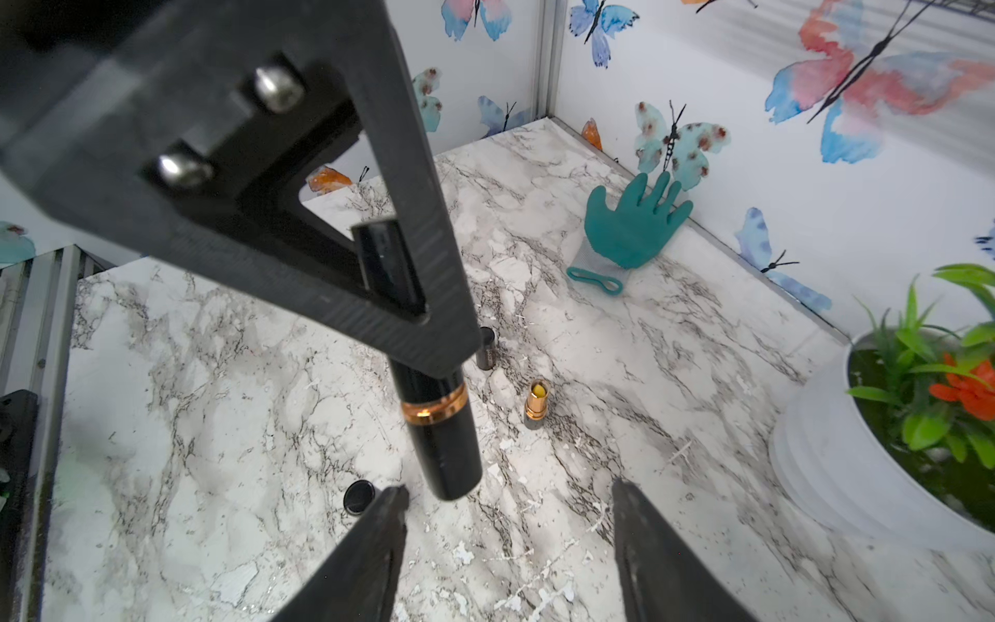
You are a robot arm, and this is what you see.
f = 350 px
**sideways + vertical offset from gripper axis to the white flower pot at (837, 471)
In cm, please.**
Move 22.2 cm right and 10.5 cm down.

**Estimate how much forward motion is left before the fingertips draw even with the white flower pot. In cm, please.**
10.0 cm along the approach axis.

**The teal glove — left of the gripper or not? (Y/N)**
N

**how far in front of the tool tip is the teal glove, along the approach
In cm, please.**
Close to 38.1 cm.

